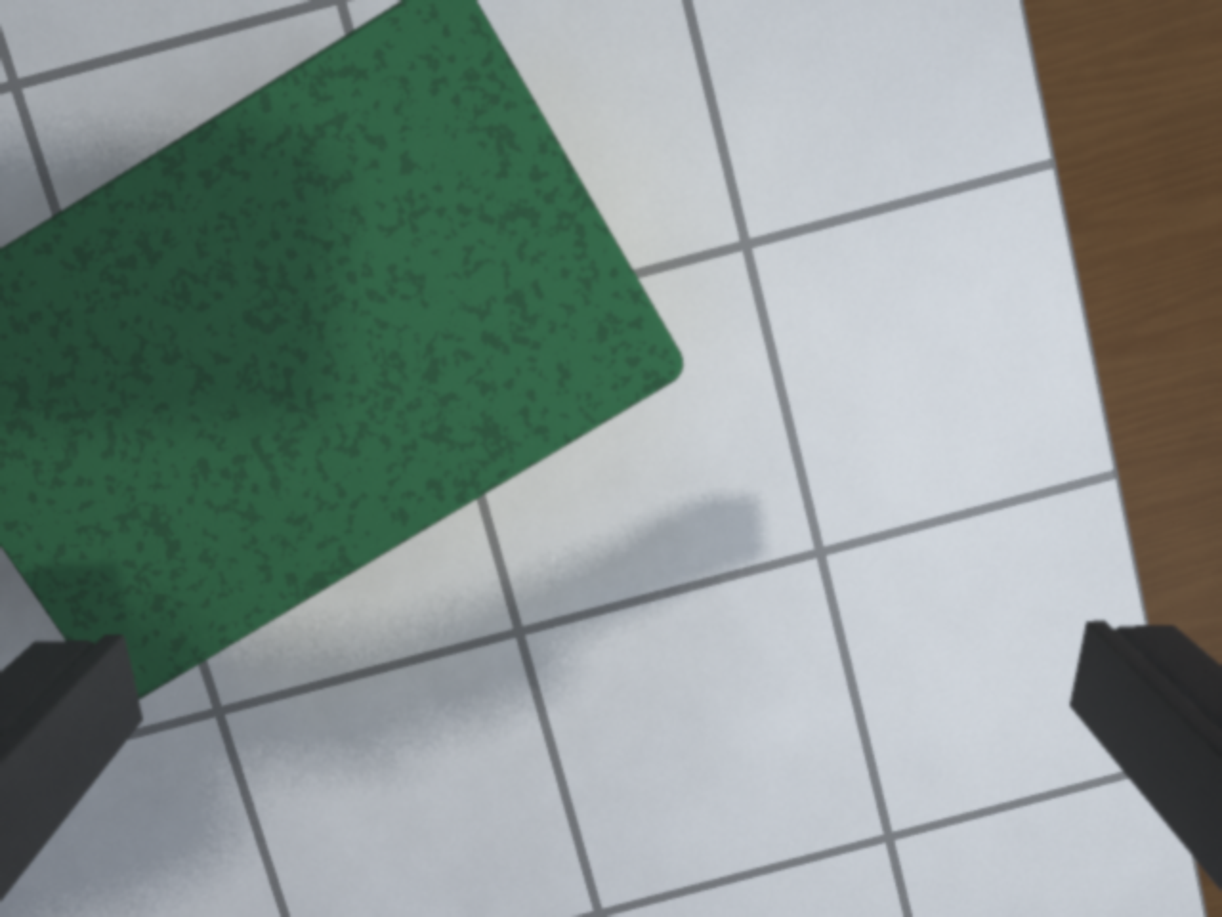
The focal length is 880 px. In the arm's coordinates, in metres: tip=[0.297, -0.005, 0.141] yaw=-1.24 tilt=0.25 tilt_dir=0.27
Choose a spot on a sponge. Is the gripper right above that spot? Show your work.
Sponge: at (306, 341)
Going straight down, the gripper lands at: (599, 546)
Error right in the image: about -0.036 m
Error up in the image: about 0.033 m
Image right, in the arm's axes = (cos(yaw), sin(yaw)) = (cos(-1.24), sin(-1.24)) = (0.325, -0.946)
Image up, in the arm's axes = (-sin(yaw), cos(yaw)) = (0.946, 0.325)
Move = error right * image right + error up * image up = -0.036 * (0.325, -0.946) + 0.033 * (0.946, 0.325) = (0.020, 0.045) m
New position = tip + move = (0.297, -0.005) + (0.020, 0.045) = (0.317, 0.040) m
Length of the move = sqrt(0.020^2 + 0.045^2) = 0.049 m
Lined up (within 0.02 m)? 0.049 >= 0.02, so no
